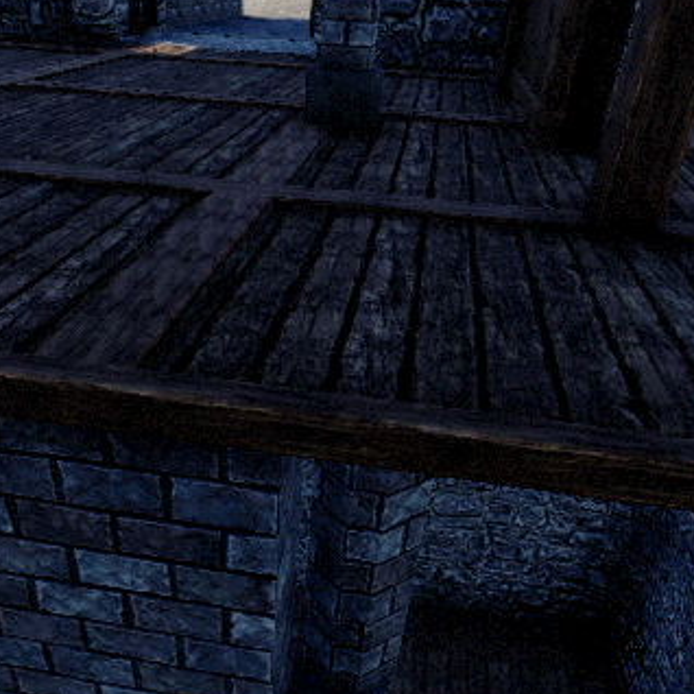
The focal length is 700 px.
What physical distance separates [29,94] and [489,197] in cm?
436

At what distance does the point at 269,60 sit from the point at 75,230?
745cm

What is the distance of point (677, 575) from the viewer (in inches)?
450

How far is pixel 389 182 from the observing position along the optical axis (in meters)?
4.40

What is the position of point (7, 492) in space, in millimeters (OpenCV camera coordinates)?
(-1143, 490, 2221)

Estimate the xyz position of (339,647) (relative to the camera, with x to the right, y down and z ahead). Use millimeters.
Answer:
(-36, 1433, 3123)

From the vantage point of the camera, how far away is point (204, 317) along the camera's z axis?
8.02 feet

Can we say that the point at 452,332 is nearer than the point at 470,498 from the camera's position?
Yes

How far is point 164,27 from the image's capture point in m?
12.4

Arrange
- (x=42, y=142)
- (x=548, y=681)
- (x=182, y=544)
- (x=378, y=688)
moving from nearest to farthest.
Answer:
(x=182, y=544) → (x=378, y=688) → (x=42, y=142) → (x=548, y=681)

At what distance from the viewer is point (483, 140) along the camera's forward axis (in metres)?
5.74

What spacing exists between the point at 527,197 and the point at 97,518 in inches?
121

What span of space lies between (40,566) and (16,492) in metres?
0.34

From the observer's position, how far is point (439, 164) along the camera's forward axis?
489cm

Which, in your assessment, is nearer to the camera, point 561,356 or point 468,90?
point 561,356

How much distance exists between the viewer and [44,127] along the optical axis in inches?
203

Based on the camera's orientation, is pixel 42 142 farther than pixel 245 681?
Yes

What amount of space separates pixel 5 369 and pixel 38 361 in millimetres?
96

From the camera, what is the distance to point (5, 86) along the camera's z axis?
21.5ft

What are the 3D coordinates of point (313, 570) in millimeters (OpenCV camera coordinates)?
(-160, 1050, 3113)

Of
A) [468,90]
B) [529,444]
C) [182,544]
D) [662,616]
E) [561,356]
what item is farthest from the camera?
[662,616]

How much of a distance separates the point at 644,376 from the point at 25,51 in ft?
30.5

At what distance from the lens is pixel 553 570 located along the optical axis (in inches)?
537
